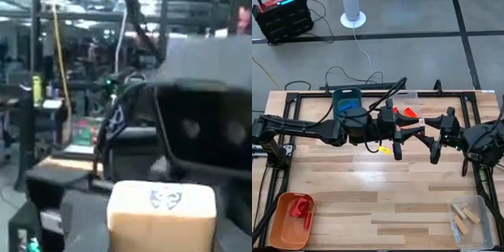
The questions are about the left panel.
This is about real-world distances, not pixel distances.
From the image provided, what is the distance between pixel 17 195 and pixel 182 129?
3937 millimetres

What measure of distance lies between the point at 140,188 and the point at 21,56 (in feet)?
16.64

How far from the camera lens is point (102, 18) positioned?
5020 millimetres

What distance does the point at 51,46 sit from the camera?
192.26 inches

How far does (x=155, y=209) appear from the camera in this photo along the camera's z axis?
0.10m

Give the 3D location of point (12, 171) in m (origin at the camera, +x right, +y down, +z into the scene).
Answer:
(-1.258, 0.514, 4.607)

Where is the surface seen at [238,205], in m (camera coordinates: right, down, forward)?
(0.046, 0.033, 0.170)

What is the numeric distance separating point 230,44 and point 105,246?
0.11 m

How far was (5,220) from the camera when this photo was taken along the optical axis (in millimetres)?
3335

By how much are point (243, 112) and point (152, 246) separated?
0.08 meters

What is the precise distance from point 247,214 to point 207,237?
8.1cm

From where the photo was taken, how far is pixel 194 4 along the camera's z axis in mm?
4868

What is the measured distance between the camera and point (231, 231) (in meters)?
0.09

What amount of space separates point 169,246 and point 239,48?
0.316 ft

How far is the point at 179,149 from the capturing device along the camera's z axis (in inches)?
6.94

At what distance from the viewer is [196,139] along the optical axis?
171mm

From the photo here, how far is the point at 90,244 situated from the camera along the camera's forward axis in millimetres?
87

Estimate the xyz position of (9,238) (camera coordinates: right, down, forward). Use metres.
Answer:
(-0.613, 0.593, 2.158)
